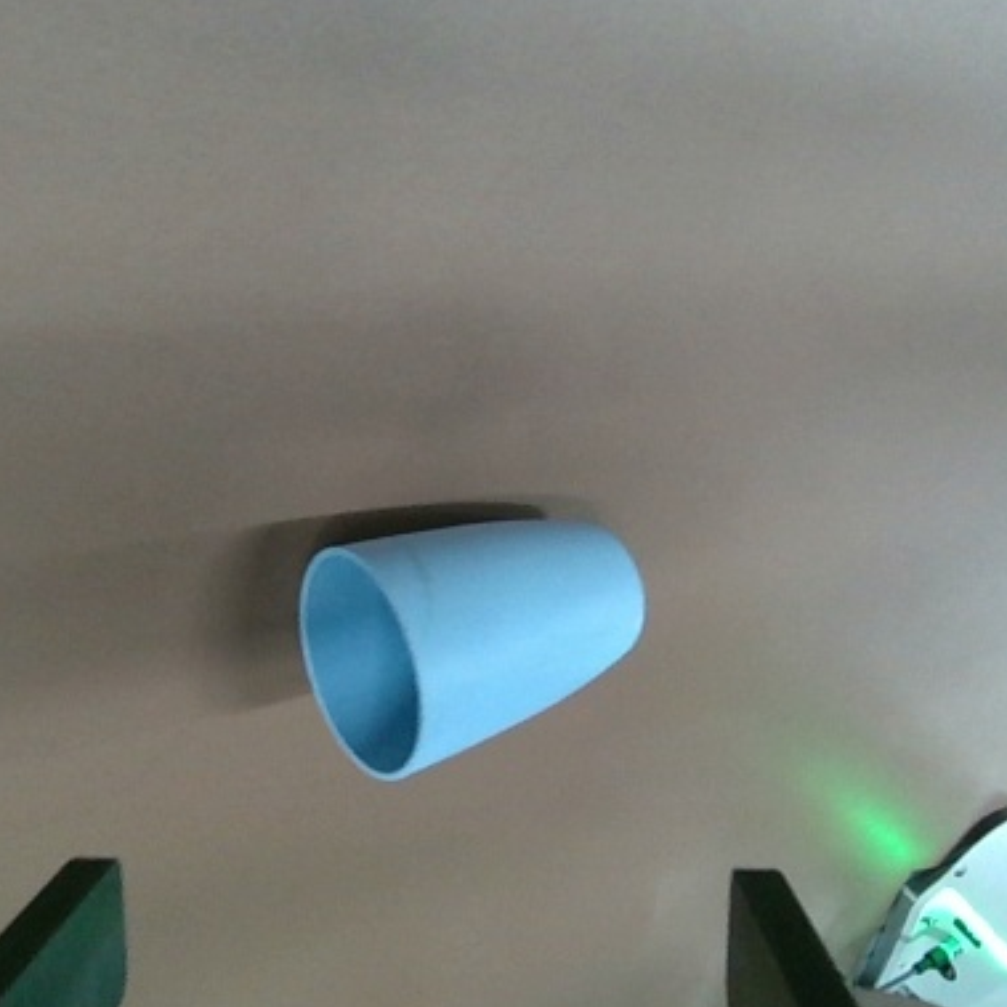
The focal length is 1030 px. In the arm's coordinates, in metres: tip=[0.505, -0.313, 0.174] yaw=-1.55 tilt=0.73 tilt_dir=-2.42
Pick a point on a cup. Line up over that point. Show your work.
Cup: pixel (445, 636)
Spot straight below the gripper: (134, 441)
Error right in the picture: about 0.065 m
Error up in the picture: about -0.058 m
Picture right, in the arm's axes = (cos(yaw), sin(yaw)) = (cos(-1.55), sin(-1.55)) = (0.021, -1.000)
Picture up, in the arm's axes = (-sin(yaw), cos(yaw)) = (1.000, 0.021)
Move = error right * picture right + error up * picture up = 0.065 * (0.021, -1.000) + (-0.058) * (1.000, 0.021) = (-0.057, -0.066) m
Goal = tip + move = (0.505, -0.313) + (-0.057, -0.066) = (0.448, -0.379) m
Length of the move = sqrt((-0.057)^2 + (-0.066)^2) = 0.087 m
Lined up before moving (within 0.02 m)? 0.087 >= 0.02, so no
